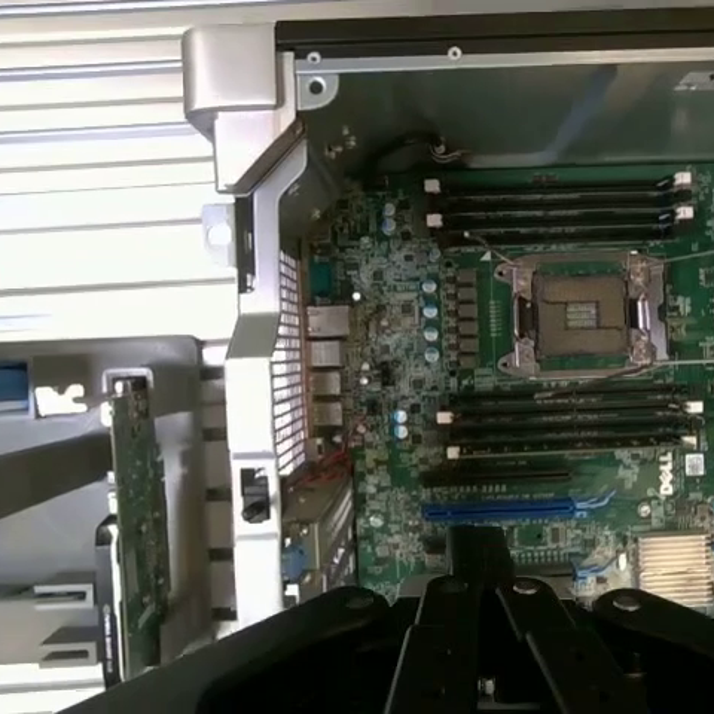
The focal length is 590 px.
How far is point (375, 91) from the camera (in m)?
0.233
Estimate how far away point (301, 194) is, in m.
0.245
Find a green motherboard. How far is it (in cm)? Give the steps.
Position in the image: (576, 368)
Edges: (556, 169), (565, 584)
Apparent span = sqrt((565 - 556)^2 + (584 - 169)^2) = 415 px
Real span ≈ 25.2 cm
Distance = focal length * real span / apparent span = 590 * 25.2 / 415 = 35.8 cm
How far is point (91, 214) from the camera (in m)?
0.376
